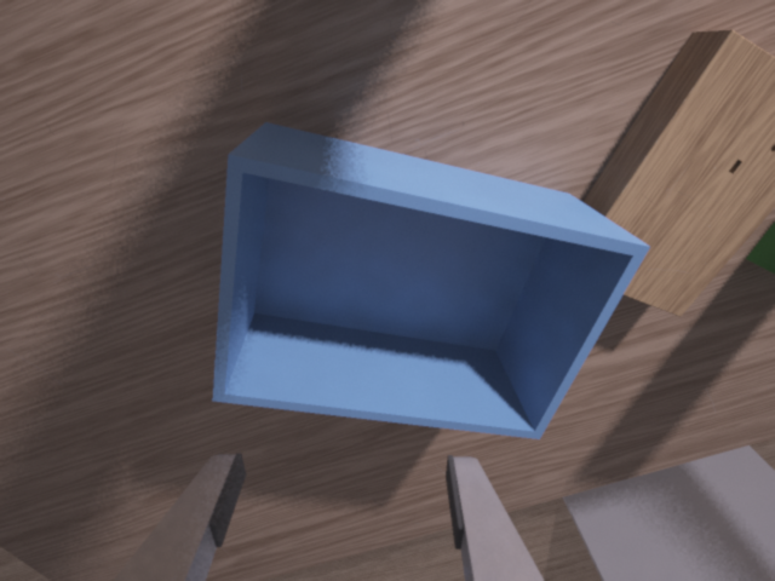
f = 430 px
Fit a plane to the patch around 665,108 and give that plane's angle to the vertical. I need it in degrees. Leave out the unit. 0
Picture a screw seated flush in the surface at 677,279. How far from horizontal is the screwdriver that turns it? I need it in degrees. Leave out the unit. 90
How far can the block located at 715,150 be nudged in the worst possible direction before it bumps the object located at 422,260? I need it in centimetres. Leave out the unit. 0.6
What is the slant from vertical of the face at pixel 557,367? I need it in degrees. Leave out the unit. 0
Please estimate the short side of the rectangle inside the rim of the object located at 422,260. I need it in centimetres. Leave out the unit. 13.7
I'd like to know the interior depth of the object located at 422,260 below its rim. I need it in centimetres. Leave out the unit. 9.2
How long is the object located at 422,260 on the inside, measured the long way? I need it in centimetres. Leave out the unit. 20.8
